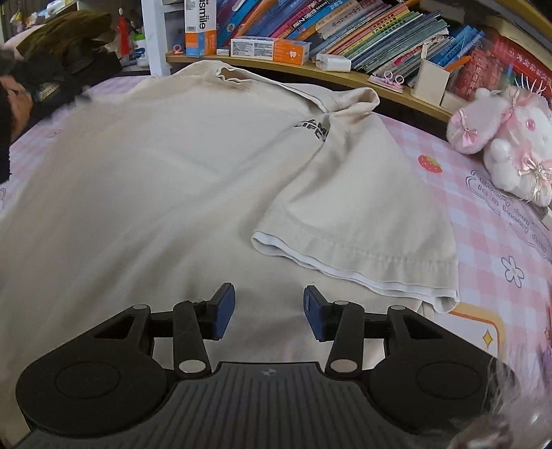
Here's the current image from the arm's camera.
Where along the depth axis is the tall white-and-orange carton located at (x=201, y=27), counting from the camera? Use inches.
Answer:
Approximately 14.9 in.
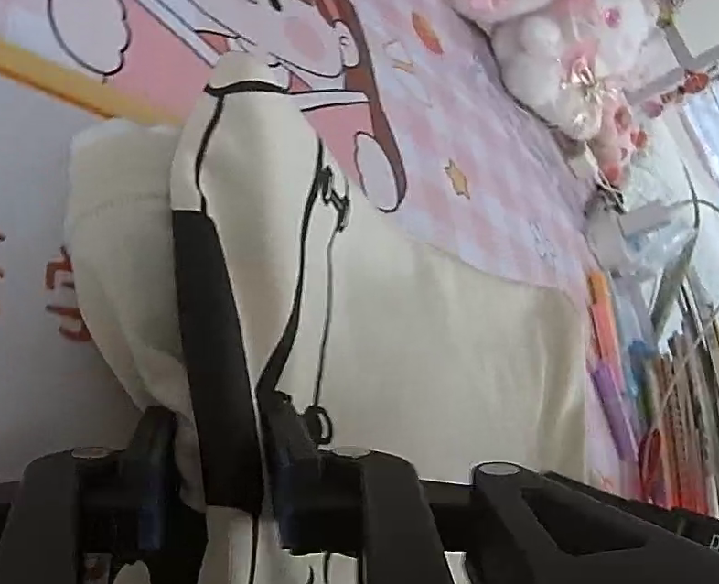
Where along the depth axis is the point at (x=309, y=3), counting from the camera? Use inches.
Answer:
Approximately 13.7 in.
